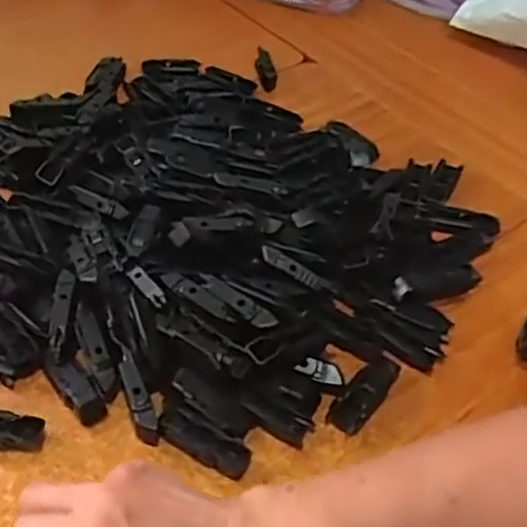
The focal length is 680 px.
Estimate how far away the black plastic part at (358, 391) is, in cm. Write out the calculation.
Edges: (391, 360), (335, 427)
True size ≈ 6.0 cm
Size in the image = √((391 - 335)² + (427 - 360)²) = 87 px
Distance from the camera = focal length · true size / size in the image = 680 · 6.0 / 87 = 46.9 cm
